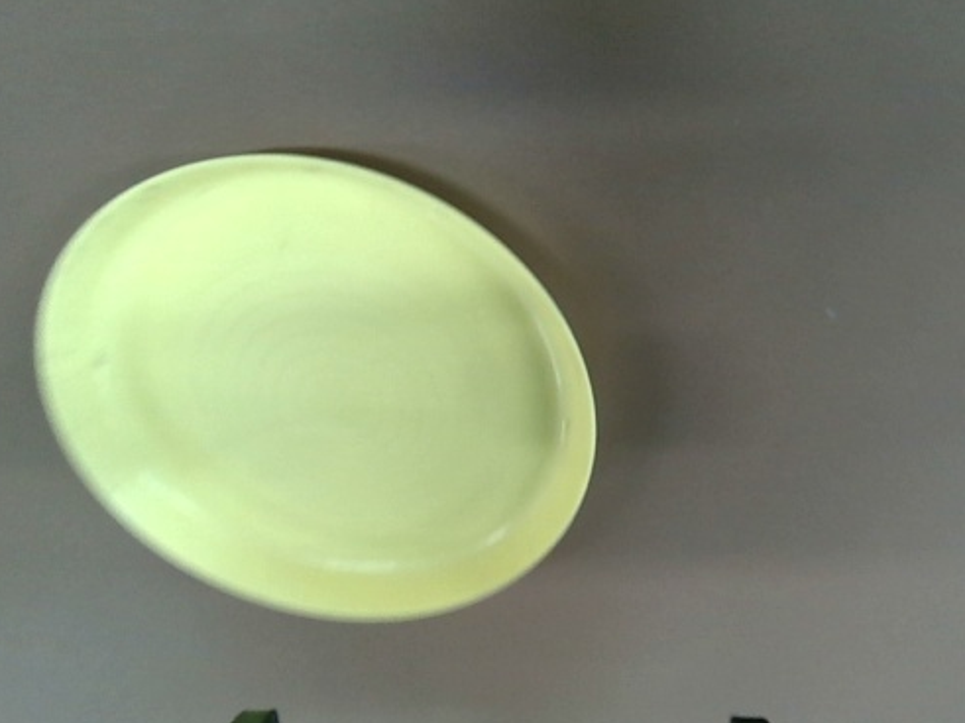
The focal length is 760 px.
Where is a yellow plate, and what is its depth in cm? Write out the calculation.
Location: (309, 382)
Opposite edges: (58, 258), (572, 514)
Size in the image = sqrt((572 - 58)**2 + (514 - 258)**2) = 574 px
True size ~ 18.6 cm
Depth = focal length * true size / size in the image = 760 * 18.6 / 574 = 24.6 cm
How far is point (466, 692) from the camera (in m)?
0.372
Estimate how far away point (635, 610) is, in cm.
33.6
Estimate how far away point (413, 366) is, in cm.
26.4
